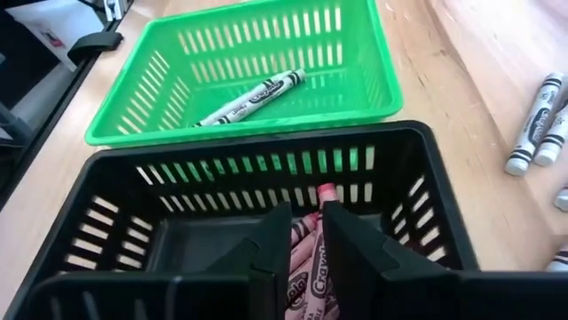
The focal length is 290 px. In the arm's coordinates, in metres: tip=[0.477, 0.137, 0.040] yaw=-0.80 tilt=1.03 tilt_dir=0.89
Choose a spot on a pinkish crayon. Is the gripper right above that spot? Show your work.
Pinkish crayon: at (310, 243)
Going straight down, the gripper lands at: (318, 242)
Gap right in the image ≈ -0.004 m
Gap up in the image ≈ -0.001 m
Image right, in the arm's axes = (cos(yaw), sin(yaw)) = (cos(-0.80), sin(-0.80)) = (0.697, -0.717)
Image up, in the arm's axes = (-sin(yaw), cos(yaw)) = (0.717, 0.697)
Move = gap right × image right + gap up × image up = -0.004 × (0.697, -0.717) + (-0.001) × (0.717, 0.697) = (-0.004, 0.002) m
Goal = tip + move = (0.477, 0.137) + (-0.004, 0.002) = (0.473, 0.139) m
Length of the move = √((-0.004)² + 0.002²) = 0.004 m
Lined up (within 0.02 m)? 0.004 < 0.02, so yes
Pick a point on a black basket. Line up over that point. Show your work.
Black basket: at (116, 192)
Going straight down, the gripper lands at: (318, 242)
Gap right in the image ≈ -0.097 m
Gap up in the image ≈ 0.023 m
Image right, in the arm's axes = (cos(yaw), sin(yaw)) = (cos(-0.80), sin(-0.80)) = (0.697, -0.717)
Image up, in the arm's axes = (-sin(yaw), cos(yaw)) = (0.717, 0.697)
Move = gap right × image right + gap up × image up = -0.097 × (0.697, -0.717) + 0.023 × (0.717, 0.697) = (-0.051, 0.086) m
Goal = tip + move = (0.477, 0.137) + (-0.051, 0.086) = (0.426, 0.223) m
Length of the move = √((-0.051)² + 0.086²) = 0.100 m
Lined up already (within 0.02 m)? 0.100 ≥ 0.02, so no
